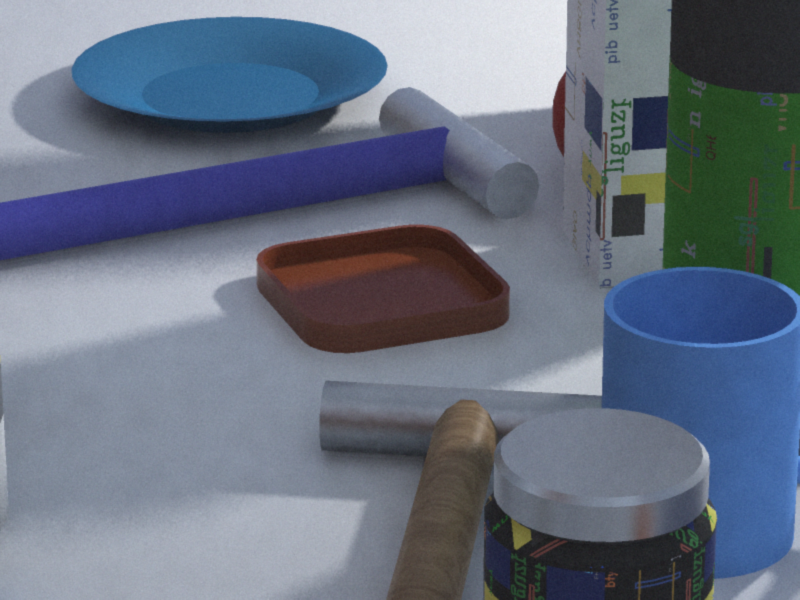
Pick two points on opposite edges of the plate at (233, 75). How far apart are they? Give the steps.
True size ≈ 15.2 cm
Opposite edges: (72, 75), (385, 75)
Size in the image = 385 − 72 = 313 px
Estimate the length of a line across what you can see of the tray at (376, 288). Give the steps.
True size ≈ 9.5 cm
Opposite edges: (271, 305), (495, 271)
Size in the image = √((495 − 271)² + (305 − 271)²) = 227 px
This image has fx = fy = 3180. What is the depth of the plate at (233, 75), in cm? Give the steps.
Distance = focal length × true size ÷ size in the image = 3180 × 15.2 ÷ 313 = 154.4 cm
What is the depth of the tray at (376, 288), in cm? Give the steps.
Distance = focal length × true size ÷ size in the image = 3180 × 9.5 ÷ 227 = 133.1 cm
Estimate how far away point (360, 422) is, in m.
1.19
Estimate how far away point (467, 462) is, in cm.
114.2
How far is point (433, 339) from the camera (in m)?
1.30
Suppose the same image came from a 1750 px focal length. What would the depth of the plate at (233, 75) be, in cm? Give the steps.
Distance = focal length × true size ÷ size in the image = 1750 × 15.2 ÷ 313 = 85.0 cm
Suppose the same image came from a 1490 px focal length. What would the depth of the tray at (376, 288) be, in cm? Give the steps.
Distance = focal length × true size ÷ size in the image = 1490 × 9.5 ÷ 227 = 62.4 cm
